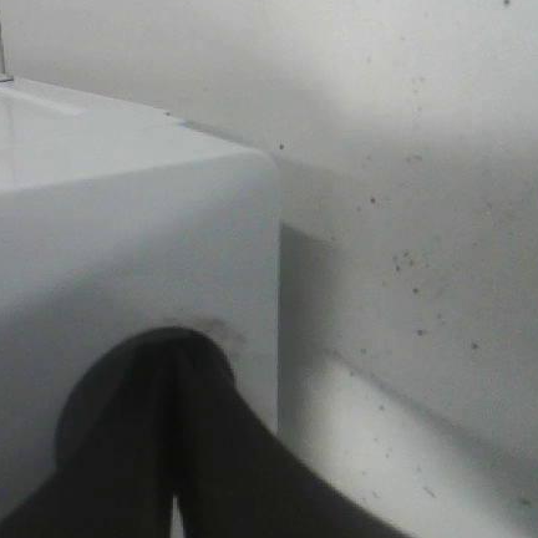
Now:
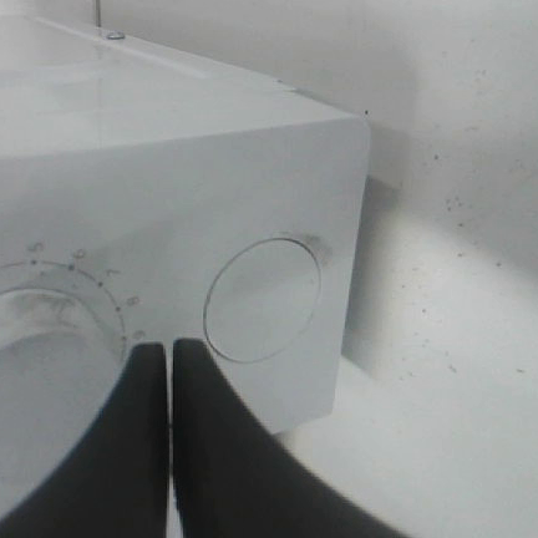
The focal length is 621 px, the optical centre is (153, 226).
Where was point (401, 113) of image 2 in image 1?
[322, 144]
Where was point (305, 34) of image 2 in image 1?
[202, 54]
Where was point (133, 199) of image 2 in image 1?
out of view
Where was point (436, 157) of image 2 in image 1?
[372, 199]
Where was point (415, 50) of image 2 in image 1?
[331, 58]
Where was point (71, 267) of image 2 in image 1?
out of view
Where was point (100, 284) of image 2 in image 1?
out of view
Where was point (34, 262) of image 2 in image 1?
out of view
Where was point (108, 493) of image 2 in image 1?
on the gripper
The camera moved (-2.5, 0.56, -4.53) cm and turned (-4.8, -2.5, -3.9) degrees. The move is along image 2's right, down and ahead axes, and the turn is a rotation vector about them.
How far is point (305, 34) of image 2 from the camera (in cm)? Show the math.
Match in image 1: (202, 54)
Lens distortion: small
With the camera's turn undone = (202, 54) rotated by (4.8, 2.5, 3.9) degrees = (245, 0)
Parallax in x = 245 - 305 = -60 px
Pixels from centre = 245 - 153 = 92 px
Depth = (focal length * move right - pixels from centre * move ahead) / parallax = (621 * (-2.5) - 92 * (-4.53)) / (-60) = (-1552.5 - (-416.76)) / (-60) = -1135.74 / (-60) = 18.9 cm
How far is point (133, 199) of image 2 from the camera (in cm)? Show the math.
Match in image 1: out of view, so can't triangulate
Depth: about 13.0 cm
